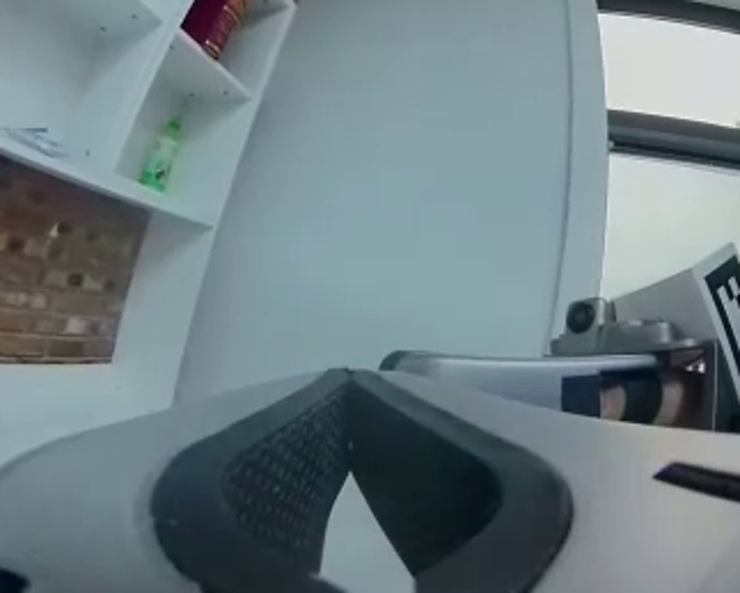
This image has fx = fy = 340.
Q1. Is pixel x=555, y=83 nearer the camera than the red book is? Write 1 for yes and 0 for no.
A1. 0

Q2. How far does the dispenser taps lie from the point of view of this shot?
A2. dispenser taps not found

